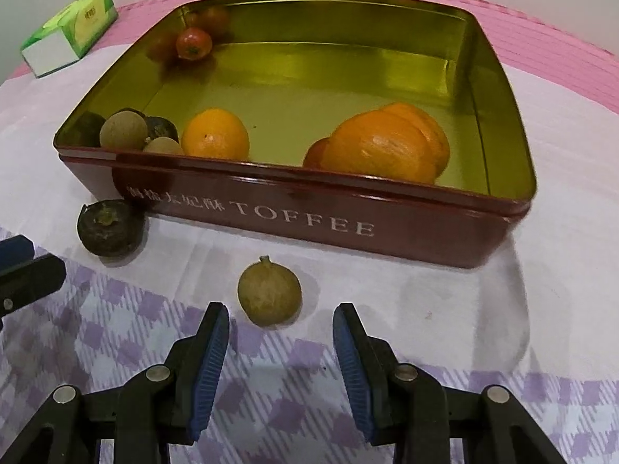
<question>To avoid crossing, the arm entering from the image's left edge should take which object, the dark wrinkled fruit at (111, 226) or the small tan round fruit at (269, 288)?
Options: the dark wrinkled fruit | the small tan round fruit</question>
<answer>the dark wrinkled fruit</answer>
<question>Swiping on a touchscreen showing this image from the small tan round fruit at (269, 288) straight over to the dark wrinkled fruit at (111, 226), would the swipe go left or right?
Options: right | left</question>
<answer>left</answer>
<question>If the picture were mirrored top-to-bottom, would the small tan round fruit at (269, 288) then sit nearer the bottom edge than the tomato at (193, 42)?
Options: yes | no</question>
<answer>no</answer>
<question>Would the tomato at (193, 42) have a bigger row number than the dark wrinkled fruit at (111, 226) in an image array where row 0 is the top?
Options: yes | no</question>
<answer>no</answer>
